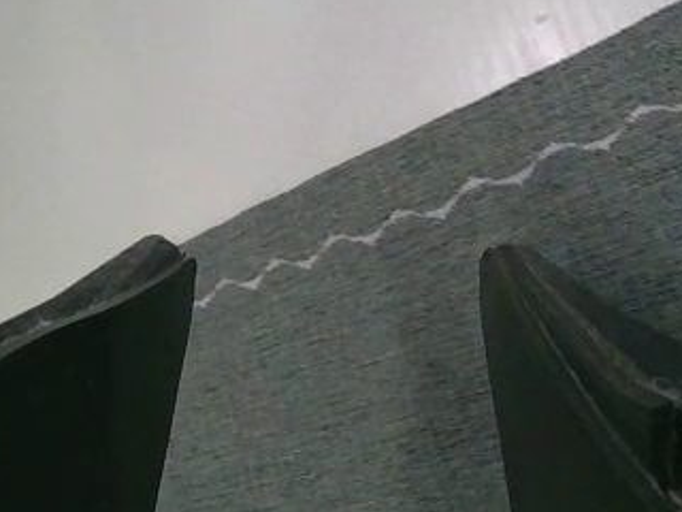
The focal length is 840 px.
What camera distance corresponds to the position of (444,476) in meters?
0.215

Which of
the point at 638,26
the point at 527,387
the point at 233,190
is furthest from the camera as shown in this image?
the point at 233,190

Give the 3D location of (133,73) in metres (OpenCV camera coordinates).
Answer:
(-0.072, -0.063, 0.286)

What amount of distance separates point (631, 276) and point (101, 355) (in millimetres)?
124

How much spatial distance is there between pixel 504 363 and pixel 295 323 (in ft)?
0.387

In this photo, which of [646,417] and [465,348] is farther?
[465,348]

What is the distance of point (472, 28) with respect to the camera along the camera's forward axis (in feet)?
0.666

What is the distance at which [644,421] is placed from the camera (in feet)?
0.238

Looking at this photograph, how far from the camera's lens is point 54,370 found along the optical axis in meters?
0.087

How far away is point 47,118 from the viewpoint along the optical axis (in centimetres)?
32.0

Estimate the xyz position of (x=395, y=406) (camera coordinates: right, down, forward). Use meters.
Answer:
(0.014, 0.038, 0.223)

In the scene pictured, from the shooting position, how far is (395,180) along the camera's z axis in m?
0.219

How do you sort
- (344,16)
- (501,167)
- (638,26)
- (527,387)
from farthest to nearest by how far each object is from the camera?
1. (344,16)
2. (501,167)
3. (638,26)
4. (527,387)

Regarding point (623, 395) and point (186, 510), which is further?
point (186, 510)

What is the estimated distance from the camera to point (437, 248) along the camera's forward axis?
8.39 inches

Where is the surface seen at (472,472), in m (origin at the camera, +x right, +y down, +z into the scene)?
(0.032, 0.052, 0.211)

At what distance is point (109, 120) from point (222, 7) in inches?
2.61

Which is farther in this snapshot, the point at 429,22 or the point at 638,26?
the point at 429,22

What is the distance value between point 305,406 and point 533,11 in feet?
0.410

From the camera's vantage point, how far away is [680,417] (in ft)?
0.237

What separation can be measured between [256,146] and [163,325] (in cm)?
12.6

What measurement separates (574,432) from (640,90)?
0.356 ft

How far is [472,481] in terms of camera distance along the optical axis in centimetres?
21.1
